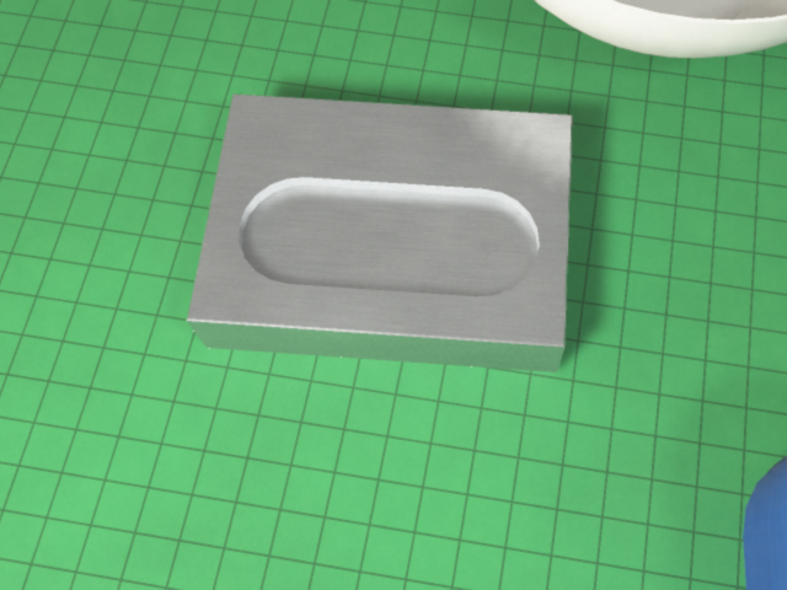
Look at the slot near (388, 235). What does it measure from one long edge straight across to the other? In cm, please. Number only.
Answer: 4
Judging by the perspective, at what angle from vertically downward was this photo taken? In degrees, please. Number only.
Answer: 23
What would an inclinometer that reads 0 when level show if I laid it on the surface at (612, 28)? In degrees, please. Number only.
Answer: 69
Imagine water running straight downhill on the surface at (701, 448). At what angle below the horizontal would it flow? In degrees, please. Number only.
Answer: 0
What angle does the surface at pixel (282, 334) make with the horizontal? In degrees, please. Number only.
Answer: 90
